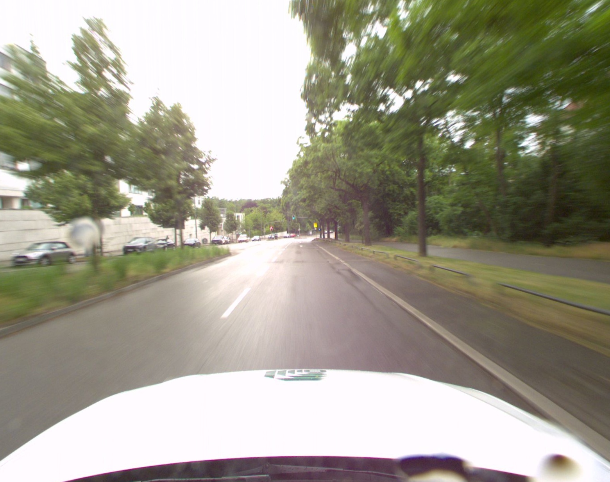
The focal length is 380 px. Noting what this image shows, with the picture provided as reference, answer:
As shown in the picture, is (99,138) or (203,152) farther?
(203,152)

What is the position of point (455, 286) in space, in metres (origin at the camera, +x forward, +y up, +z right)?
(8.64, -0.97, 3.32)

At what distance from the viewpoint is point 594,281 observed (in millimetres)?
7910

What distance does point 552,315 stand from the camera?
563cm

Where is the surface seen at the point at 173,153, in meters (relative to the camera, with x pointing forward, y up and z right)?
(12.23, 2.86, -4.37)

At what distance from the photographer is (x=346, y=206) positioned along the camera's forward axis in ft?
126

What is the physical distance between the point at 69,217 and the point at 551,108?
2838 cm

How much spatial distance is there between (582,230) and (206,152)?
17.7 metres

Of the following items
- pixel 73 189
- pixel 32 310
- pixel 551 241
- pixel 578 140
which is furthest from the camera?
pixel 73 189

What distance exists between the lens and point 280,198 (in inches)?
2135

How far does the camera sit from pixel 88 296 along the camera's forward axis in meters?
8.43

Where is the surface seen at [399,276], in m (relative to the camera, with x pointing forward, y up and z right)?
(11.51, -1.04, 2.80)

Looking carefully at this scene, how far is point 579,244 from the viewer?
1594 centimetres

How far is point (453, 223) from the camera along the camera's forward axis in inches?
1013

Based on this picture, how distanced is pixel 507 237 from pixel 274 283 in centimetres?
1308

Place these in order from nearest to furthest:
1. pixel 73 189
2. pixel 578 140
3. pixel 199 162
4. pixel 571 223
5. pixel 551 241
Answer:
1. pixel 578 140
2. pixel 571 223
3. pixel 551 241
4. pixel 199 162
5. pixel 73 189

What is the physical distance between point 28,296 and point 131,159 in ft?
19.3

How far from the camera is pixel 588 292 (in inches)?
271

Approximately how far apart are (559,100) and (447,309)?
3.67 m

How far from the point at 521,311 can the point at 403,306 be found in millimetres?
1910

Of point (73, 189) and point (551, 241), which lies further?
point (73, 189)

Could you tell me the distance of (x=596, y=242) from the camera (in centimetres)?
1358

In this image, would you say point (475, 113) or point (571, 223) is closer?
point (475, 113)
